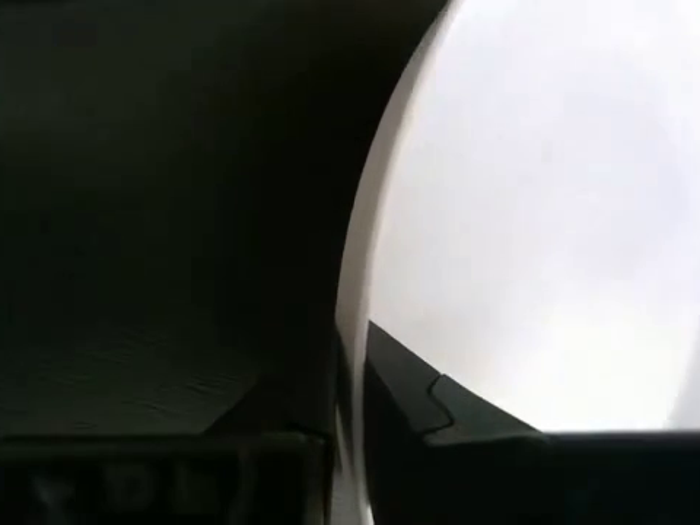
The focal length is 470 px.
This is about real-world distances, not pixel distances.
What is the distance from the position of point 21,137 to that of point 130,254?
3.7 cm

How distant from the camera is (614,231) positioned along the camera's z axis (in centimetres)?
17.1

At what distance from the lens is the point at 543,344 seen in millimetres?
158

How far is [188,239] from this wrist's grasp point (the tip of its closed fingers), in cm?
5.5

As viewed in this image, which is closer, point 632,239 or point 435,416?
point 435,416

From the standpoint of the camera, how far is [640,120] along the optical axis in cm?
16.6

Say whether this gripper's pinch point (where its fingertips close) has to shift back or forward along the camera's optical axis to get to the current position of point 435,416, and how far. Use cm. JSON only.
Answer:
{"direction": "back", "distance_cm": 4.6}

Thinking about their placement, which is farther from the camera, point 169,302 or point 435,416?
point 169,302

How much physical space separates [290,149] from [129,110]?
47 mm

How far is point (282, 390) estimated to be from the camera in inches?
2.77

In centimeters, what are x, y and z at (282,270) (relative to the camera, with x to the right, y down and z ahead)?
(-2.1, 0.2, 14.5)

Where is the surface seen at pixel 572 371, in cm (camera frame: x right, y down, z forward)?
(7.4, 3.6, 16.5)

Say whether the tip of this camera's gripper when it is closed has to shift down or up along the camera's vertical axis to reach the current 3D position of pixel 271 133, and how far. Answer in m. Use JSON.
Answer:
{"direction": "up", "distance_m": 0.056}

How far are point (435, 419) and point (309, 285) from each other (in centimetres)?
9.3

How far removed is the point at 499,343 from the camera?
0.15 meters

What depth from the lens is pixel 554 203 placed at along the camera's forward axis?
153 millimetres

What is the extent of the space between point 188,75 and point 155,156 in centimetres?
2.4

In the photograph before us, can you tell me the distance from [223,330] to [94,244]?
0.04 metres

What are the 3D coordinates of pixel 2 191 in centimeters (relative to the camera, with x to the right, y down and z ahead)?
(-8.2, -1.7, 10.3)

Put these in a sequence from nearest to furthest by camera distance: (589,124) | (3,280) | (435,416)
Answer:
1. (435,416)
2. (3,280)
3. (589,124)

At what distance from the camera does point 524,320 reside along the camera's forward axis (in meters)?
0.15

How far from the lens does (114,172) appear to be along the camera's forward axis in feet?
0.38

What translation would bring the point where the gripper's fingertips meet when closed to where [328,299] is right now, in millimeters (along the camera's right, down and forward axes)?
(-8, -6, 46)

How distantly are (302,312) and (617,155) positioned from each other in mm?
116

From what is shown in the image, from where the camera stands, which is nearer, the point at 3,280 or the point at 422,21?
the point at 3,280

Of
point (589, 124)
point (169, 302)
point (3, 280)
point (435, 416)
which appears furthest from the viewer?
point (589, 124)

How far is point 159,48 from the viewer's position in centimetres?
11.8
